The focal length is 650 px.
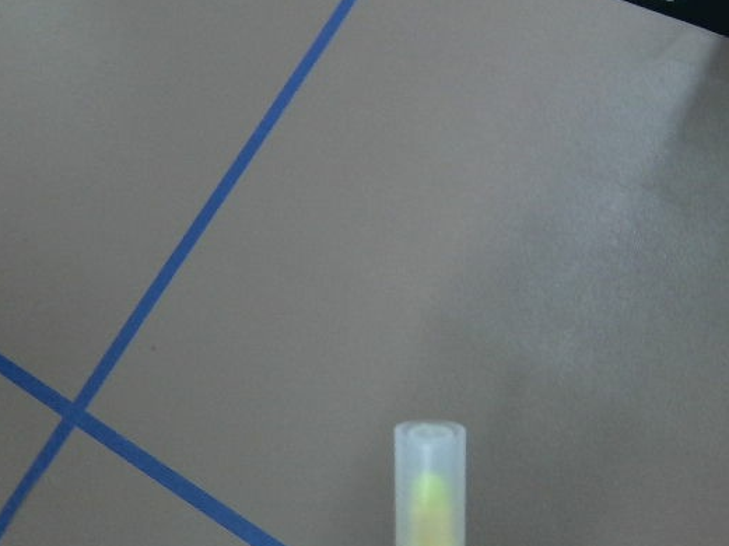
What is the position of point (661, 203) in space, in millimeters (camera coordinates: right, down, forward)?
(175, -41, 379)

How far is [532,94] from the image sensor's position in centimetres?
41.3

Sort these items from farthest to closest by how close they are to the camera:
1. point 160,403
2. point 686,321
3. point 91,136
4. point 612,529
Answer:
1. point 91,136
2. point 160,403
3. point 686,321
4. point 612,529

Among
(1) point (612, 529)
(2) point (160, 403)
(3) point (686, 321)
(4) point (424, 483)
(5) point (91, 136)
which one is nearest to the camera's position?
(4) point (424, 483)

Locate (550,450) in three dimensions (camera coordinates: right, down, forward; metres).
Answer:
(0.101, 0.096, 0.347)

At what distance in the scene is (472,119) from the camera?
0.414m

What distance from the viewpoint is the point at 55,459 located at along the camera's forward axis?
386 millimetres

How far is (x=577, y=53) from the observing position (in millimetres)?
417

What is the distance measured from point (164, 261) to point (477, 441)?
0.224m

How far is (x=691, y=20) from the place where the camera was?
1.641 ft

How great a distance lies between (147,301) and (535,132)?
0.267m

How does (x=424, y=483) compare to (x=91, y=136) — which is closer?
(x=424, y=483)

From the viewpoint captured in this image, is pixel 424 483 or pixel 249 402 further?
pixel 249 402

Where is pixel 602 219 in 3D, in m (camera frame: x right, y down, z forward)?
(0.141, -0.032, 0.382)

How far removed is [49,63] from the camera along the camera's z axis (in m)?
0.479

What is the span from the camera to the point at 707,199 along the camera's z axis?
1.233ft

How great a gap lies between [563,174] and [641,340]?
11.0cm

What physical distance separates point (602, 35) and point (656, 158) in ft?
0.307

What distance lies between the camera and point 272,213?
415mm

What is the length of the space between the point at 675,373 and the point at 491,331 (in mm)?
101

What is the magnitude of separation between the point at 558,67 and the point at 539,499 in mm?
266

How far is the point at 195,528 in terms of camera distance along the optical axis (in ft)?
1.190
